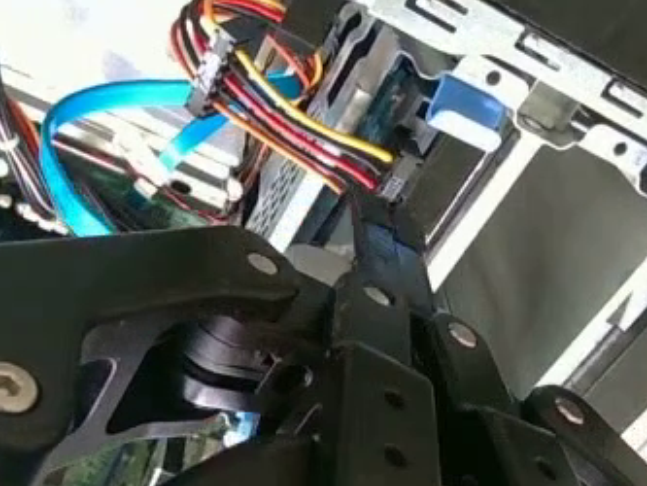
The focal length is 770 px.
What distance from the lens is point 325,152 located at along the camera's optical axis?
18.0 cm

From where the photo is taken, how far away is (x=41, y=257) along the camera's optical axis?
0.297 feet

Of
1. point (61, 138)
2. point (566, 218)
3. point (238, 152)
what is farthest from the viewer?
point (238, 152)

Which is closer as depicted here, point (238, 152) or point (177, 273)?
point (177, 273)

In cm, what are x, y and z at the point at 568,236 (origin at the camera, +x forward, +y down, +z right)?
(25.6, -0.2, 8.1)

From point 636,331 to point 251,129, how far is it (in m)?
0.10

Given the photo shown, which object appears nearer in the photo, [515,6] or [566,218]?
[515,6]

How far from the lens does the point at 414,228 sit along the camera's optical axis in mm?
157

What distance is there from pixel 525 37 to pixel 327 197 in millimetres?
65

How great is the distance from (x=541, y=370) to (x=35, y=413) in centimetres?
16.6

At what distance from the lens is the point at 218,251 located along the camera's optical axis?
0.11m

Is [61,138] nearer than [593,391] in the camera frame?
No

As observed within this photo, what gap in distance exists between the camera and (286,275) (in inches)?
4.72

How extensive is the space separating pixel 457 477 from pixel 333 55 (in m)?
0.15

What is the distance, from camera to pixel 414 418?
9.0 centimetres

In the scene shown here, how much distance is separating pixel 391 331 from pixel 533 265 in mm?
167

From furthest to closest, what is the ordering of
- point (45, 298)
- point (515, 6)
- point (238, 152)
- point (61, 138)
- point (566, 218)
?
point (238, 152), point (61, 138), point (566, 218), point (515, 6), point (45, 298)

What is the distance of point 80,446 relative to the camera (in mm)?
93

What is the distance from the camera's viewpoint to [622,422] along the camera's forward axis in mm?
201

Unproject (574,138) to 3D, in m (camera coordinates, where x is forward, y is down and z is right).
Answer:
(0.178, -0.024, 0.057)

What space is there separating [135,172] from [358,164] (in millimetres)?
128

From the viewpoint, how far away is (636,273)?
186 mm

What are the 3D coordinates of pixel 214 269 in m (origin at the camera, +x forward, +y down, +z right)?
(0.108, 0.004, -0.015)
